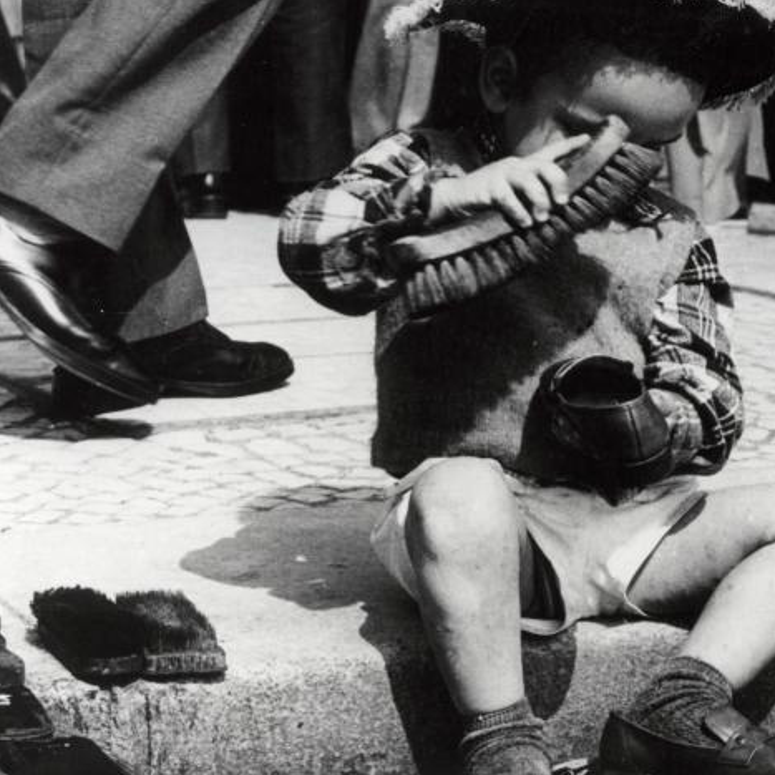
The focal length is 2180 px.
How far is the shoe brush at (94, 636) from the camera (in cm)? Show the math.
Edge pixels: (39, 591), (138, 679)
Real span across the line of sight ~ 15.8 cm
Apparent span = sqrt((138 - 39)**2 + (679 - 591)**2) = 132 px
Depth = focal length * real span / apparent span = 2180 * 15.8 / 132 = 260.9 cm
